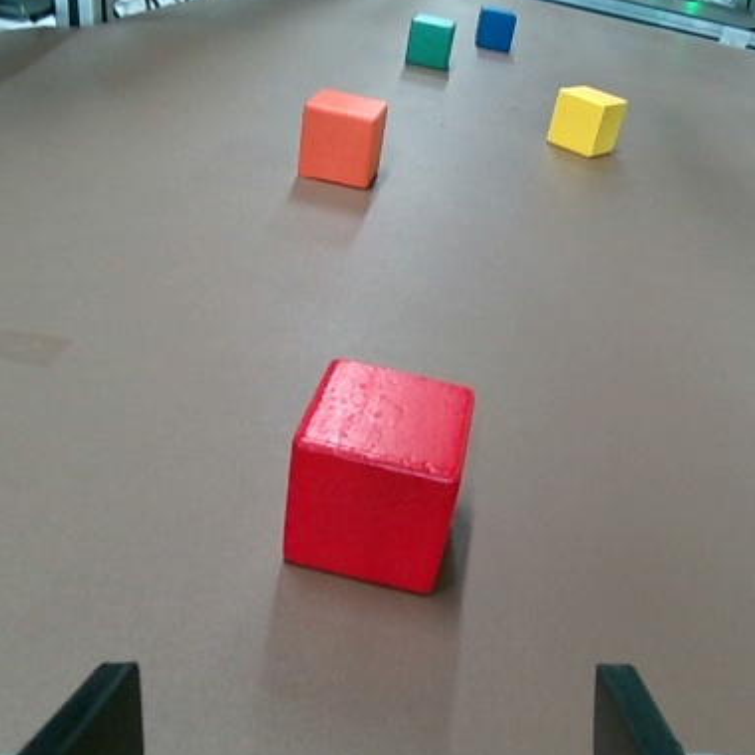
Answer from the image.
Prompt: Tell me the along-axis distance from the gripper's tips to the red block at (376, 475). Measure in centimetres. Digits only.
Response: 6.1

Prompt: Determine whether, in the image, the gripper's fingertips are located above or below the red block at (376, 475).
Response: Below

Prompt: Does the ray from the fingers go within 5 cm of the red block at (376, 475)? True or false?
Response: True

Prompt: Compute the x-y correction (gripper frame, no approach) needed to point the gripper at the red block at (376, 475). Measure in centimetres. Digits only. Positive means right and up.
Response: (-0.2, 3.3)

